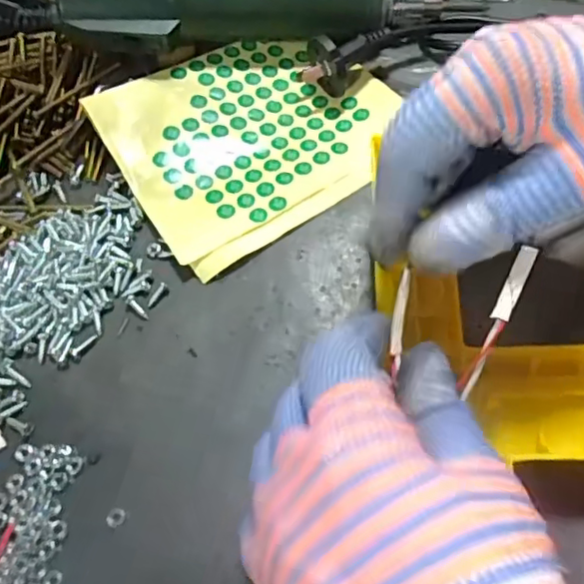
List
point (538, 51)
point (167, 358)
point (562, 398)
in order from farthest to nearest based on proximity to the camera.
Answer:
point (167, 358)
point (562, 398)
point (538, 51)

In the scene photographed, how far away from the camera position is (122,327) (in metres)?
0.289

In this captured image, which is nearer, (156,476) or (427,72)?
(156,476)

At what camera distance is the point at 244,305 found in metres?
0.288

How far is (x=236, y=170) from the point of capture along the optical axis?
32.3 cm

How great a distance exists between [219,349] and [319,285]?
0.056 m

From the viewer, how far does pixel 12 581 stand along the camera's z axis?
0.241 meters

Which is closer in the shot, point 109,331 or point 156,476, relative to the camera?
point 156,476

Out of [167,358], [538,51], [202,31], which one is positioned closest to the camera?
[538,51]

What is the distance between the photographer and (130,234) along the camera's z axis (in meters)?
0.311

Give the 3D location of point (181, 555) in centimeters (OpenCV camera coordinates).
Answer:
(-4.3, 10.3, 24.4)

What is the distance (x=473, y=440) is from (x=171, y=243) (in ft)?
0.595

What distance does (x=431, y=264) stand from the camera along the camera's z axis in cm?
20.3

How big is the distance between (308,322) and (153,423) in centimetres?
8.2

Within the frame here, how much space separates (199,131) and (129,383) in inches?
5.65

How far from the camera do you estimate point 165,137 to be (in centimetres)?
32.8

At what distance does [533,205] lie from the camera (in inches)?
7.42

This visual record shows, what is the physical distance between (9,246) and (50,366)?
0.070 m

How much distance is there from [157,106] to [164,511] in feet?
0.699

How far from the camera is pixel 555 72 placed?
17.3cm

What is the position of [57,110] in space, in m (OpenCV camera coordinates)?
(-0.135, -0.105, 0.344)

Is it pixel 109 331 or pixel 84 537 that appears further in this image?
pixel 109 331

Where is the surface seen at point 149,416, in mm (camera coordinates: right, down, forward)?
(-62, 54, 269)
